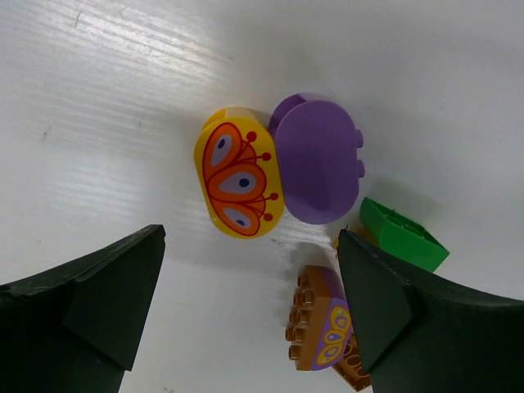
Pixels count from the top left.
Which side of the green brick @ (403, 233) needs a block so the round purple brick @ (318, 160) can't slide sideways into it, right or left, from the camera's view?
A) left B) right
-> A)
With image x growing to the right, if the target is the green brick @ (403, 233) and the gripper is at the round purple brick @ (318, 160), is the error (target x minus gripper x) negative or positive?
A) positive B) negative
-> A)
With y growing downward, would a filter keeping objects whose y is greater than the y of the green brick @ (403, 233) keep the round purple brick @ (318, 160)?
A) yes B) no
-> B)
